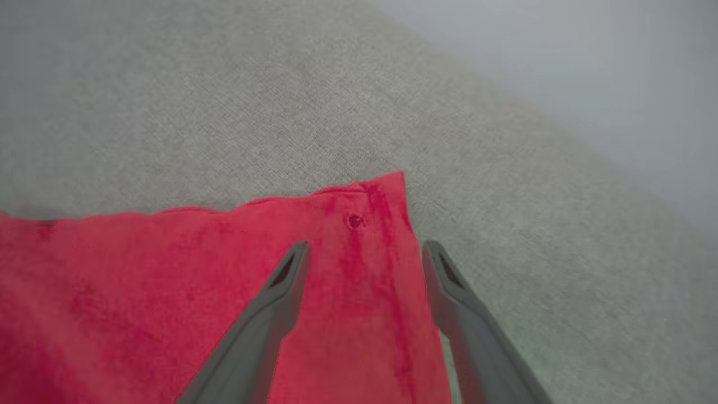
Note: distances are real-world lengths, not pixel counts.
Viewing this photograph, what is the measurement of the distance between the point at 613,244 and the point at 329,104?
202mm

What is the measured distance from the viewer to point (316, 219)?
163 millimetres

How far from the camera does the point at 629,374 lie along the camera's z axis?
0.474 feet

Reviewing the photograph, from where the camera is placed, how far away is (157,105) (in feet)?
0.630

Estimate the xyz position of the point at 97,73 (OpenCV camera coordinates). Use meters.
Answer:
(-0.197, -0.097, 0.203)

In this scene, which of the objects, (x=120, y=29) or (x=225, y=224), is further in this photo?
(x=120, y=29)

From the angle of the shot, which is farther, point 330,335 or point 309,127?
point 309,127

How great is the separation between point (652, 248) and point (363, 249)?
17.8 centimetres

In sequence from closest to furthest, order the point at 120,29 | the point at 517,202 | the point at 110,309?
the point at 110,309 → the point at 517,202 → the point at 120,29

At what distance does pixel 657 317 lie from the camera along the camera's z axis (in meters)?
0.156

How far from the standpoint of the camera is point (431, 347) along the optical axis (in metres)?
0.142

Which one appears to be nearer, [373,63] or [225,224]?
[225,224]

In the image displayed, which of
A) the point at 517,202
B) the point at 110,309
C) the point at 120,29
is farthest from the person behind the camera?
the point at 120,29

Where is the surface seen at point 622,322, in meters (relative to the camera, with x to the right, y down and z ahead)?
(0.154, 0.070, 0.154)

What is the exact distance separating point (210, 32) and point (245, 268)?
191 millimetres

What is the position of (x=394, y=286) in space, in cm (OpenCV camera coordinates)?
(2.1, 4.8, 15.6)

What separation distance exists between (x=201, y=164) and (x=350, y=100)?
0.353ft

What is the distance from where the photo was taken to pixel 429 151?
185mm

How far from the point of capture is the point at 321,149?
0.182m

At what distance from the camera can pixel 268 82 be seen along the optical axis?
0.656 ft

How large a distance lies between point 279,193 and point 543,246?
0.164 m

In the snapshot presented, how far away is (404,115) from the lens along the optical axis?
194 millimetres

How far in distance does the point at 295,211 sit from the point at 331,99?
0.086 meters
